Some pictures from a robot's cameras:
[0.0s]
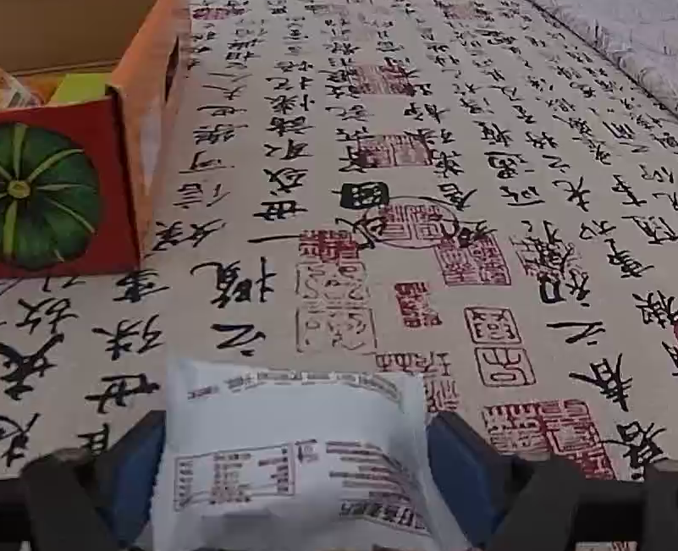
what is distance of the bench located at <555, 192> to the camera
27.7 centimeters
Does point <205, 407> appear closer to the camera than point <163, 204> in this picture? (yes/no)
yes
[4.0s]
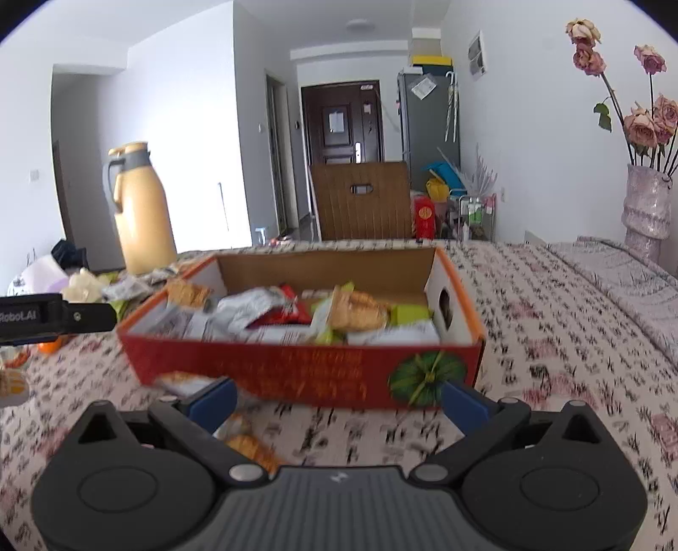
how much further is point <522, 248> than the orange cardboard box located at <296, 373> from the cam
38.6 centimeters
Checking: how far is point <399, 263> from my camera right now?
41.7 centimeters
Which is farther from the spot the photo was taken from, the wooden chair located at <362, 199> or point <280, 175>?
point <280, 175>
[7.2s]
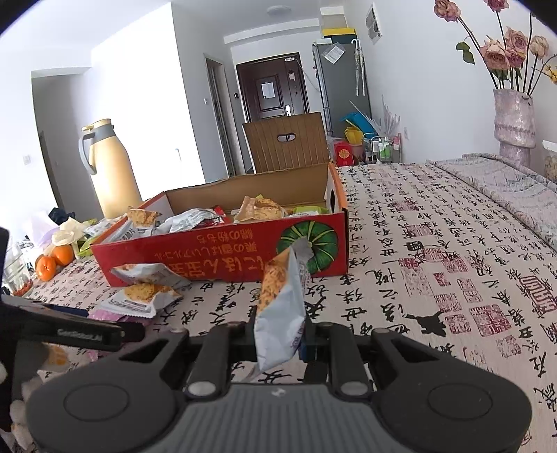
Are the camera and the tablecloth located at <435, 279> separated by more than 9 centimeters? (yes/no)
yes
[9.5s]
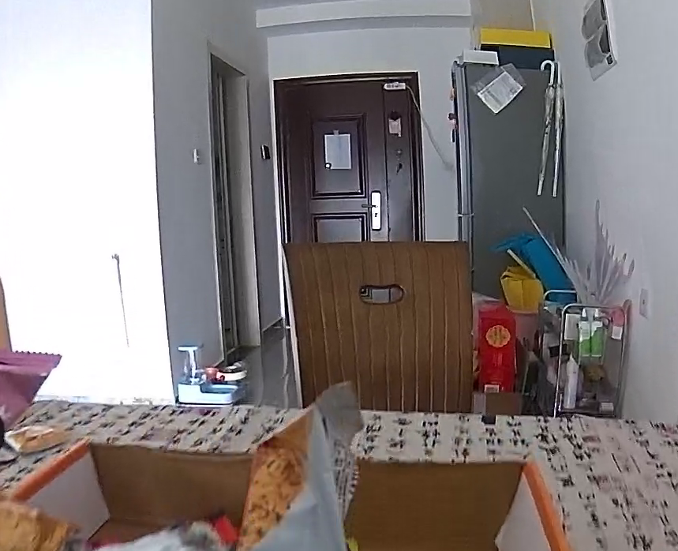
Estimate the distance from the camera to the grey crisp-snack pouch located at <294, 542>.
9.1 centimeters
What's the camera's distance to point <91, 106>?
273.9 centimeters
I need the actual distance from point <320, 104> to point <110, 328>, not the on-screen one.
281.4 centimeters
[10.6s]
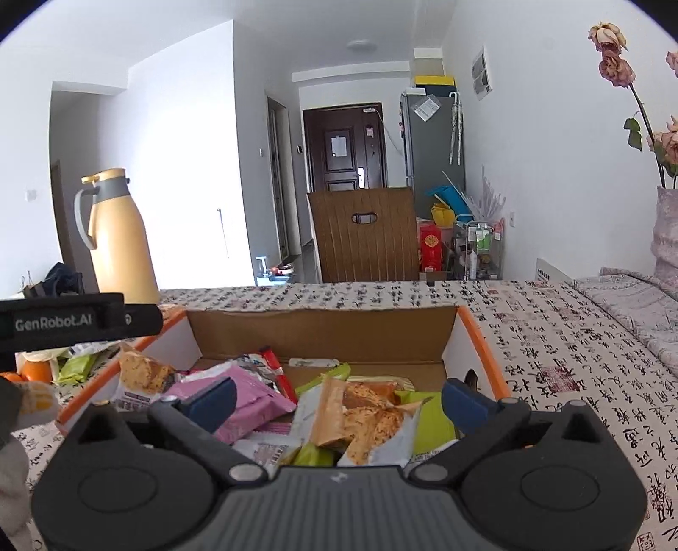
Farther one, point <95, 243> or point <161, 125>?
point <161, 125>
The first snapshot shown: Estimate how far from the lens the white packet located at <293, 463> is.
12.1 centimeters
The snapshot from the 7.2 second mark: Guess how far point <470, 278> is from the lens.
20.7 centimeters
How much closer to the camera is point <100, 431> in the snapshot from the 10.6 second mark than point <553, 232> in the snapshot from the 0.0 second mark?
18.8 centimeters
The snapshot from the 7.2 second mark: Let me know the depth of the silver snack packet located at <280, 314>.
9.7 centimeters
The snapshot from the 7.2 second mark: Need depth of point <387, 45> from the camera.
142.5 centimeters
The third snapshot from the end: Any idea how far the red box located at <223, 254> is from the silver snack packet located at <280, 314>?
17.3 centimeters
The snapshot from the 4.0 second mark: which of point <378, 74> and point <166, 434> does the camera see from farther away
point <378, 74>
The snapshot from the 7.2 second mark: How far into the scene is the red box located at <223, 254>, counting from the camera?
25.9 centimeters
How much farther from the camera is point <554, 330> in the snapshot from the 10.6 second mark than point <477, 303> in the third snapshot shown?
19.3 centimeters
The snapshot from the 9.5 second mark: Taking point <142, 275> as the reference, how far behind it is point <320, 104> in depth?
204.0 centimeters
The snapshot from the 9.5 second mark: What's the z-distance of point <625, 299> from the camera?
198.4 centimeters
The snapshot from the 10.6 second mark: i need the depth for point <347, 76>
367.4 centimeters
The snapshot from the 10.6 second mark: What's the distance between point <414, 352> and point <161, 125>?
326.5 centimeters
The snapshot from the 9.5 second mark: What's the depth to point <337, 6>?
441.6 centimeters
